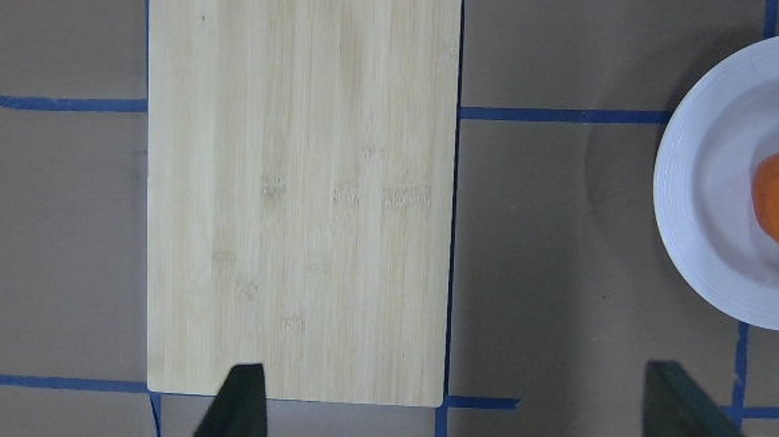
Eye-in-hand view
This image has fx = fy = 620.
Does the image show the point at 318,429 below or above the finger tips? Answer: The point at 318,429 appears below the finger tips in the image.
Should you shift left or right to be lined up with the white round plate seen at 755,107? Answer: From what I can see, right.
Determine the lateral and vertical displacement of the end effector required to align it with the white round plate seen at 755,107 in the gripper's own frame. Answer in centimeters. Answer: It's 25.2 cm to the right and 5.9 cm up in the gripper's frame.
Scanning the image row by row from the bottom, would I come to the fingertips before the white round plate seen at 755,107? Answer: Yes.
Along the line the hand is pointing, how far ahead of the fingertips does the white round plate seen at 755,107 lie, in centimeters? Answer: 31.7 cm more.
